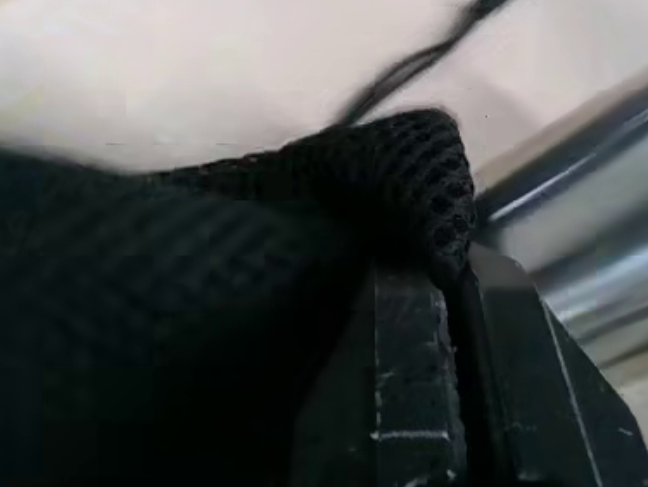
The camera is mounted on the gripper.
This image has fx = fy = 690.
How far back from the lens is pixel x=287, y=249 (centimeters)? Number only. 9.3
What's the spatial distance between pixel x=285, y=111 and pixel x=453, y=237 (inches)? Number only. 4.0
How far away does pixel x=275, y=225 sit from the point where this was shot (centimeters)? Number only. 9.5
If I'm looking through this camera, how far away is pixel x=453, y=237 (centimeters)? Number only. 8.1
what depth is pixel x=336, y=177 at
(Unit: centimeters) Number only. 9.9
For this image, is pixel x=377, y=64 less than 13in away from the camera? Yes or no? yes
